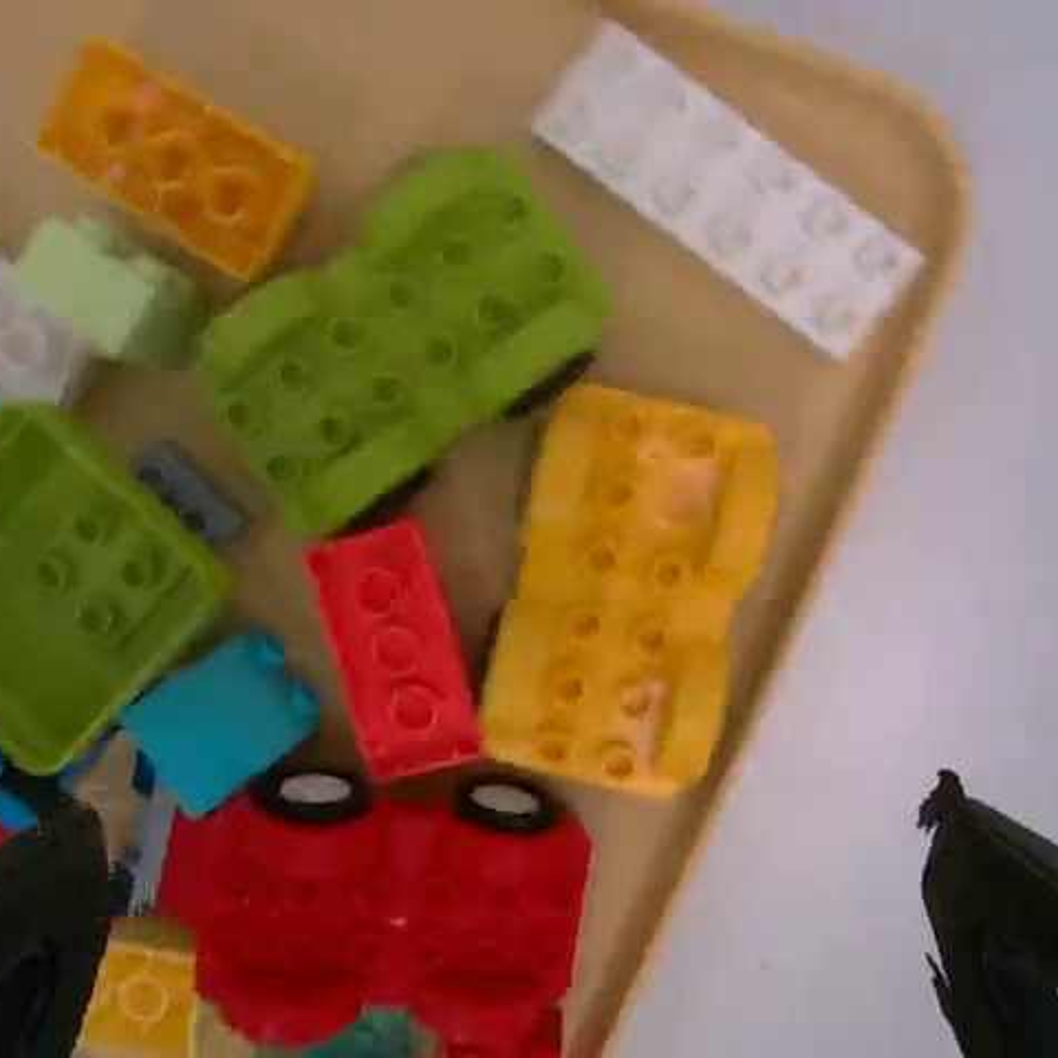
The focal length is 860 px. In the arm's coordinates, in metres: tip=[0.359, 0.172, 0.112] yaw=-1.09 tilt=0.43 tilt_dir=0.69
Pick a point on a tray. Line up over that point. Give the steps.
Tray: at (452, 69)
Where the gripper would land: (562, 662)
Error right in the image ≈ -0.028 m
Error up in the image ≈ 0.150 m
Image right, in the arm's axes = (cos(yaw), sin(yaw)) = (cos(-1.09), sin(-1.09)) = (0.462, -0.887)
Image up, in the arm's axes = (-sin(yaw), cos(yaw)) = (0.887, 0.462)
Move = error right × image right + error up × image up = -0.028 × (0.462, -0.887) + 0.150 × (0.887, 0.462) = (0.120, 0.094) m
New position = tip + move = (0.359, 0.172) + (0.120, 0.094) = (0.479, 0.266) m
Distance to move = √(0.120² + 0.094²) = 0.152 m
Already lined up (within 0.02 m)? 0.152 ≥ 0.02, so no
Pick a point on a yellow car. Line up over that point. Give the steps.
Yellow car: at (627, 587)
Where the gripper would land: (562, 662)
Error right in the image ≈ 0.015 m
Error up in the image ≈ 0.018 m
Image right, in the arm's axes = (cos(yaw), sin(yaw)) = (cos(-1.09), sin(-1.09)) = (0.462, -0.887)
Image up, in the arm's axes = (-sin(yaw), cos(yaw)) = (0.887, 0.462)
Move = error right × image right + error up × image up = 0.015 × (0.462, -0.887) + 0.018 × (0.887, 0.462) = (0.023, -0.005) m
New position = tip + move = (0.359, 0.172) + (0.023, -0.005) = (0.382, 0.167) m
Distance to move = √(0.023² + (-0.005)²) = 0.024 m
Already lined up (within 0.02 m)? 0.024 ≥ 0.02, so no
